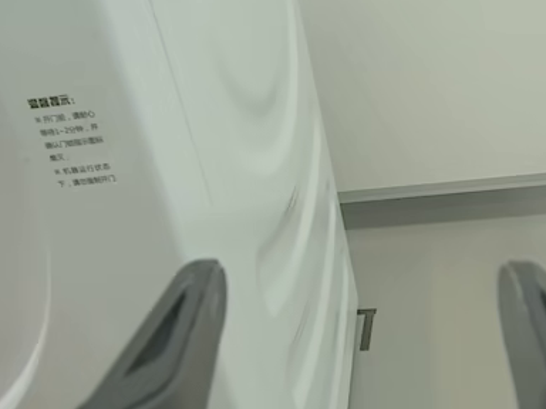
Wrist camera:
Operator: Between the spot at pixel (x=489, y=73) and the spot at pixel (x=17, y=338), what's closest to the camera?
Robot: The spot at pixel (x=17, y=338)
Operator: Tell me how far into the scene the spot at pixel (x=472, y=104) sits, measured from the camera.
Robot: ~0.843 m
Operator: Which object, the spot at pixel (x=118, y=399) or the spot at pixel (x=356, y=183), has more distance to the camera?
Robot: The spot at pixel (x=356, y=183)
Operator: How far away from the viewer does the spot at pixel (x=430, y=283) sit?
Robot: ~0.844 m
Operator: Work out how far the spot at pixel (x=22, y=7) is from the camera's viewpoint.
Robot: ~0.276 m
Operator: Between the spot at pixel (x=430, y=283) and the spot at pixel (x=17, y=338), what's the distance?
Robot: ~0.568 m
